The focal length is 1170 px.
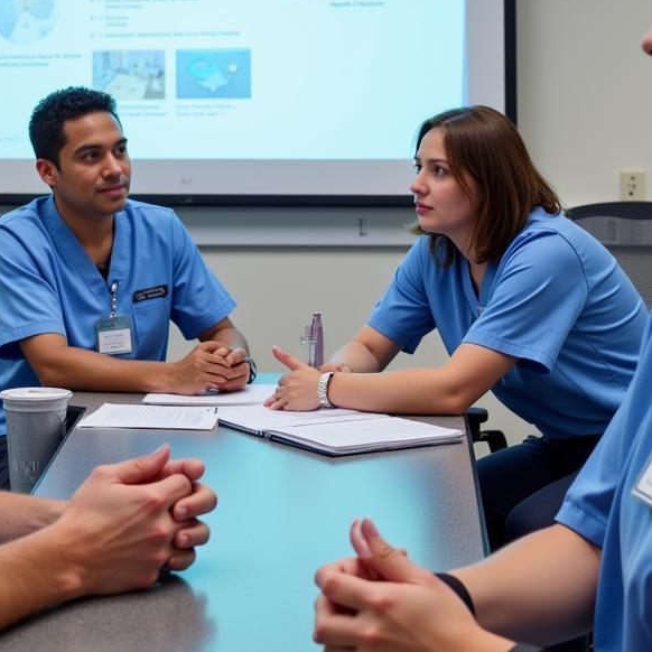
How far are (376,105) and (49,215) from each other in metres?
1.49

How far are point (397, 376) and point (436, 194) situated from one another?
19.0 inches

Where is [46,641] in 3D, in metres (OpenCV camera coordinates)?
(-0.26, 0.29, 1.08)

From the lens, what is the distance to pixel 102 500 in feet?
3.93

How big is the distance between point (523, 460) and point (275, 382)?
567 mm

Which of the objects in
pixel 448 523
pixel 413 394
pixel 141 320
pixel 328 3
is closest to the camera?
pixel 448 523

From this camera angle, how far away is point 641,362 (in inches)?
50.3

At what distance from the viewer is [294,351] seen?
4035 millimetres

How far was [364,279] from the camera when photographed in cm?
399

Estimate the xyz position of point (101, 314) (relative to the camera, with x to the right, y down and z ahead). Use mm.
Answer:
(-523, -26, 2708)

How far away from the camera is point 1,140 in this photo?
3.93 m

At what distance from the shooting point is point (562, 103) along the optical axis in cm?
393

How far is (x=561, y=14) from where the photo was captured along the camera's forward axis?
3.89m

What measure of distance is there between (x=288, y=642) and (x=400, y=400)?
44.4 inches

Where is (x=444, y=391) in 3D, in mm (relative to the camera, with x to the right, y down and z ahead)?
(217, 120, 2217)

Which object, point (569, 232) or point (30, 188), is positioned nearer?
point (569, 232)

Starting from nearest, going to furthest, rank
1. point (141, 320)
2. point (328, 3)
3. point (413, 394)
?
1. point (413, 394)
2. point (141, 320)
3. point (328, 3)

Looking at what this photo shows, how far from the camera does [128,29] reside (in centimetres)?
390

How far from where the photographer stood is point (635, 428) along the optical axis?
1.25m

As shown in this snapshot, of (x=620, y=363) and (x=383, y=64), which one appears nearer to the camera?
(x=620, y=363)

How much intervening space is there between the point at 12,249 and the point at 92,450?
0.89 m

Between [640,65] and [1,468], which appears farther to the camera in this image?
[640,65]

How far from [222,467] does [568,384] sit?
0.97 m
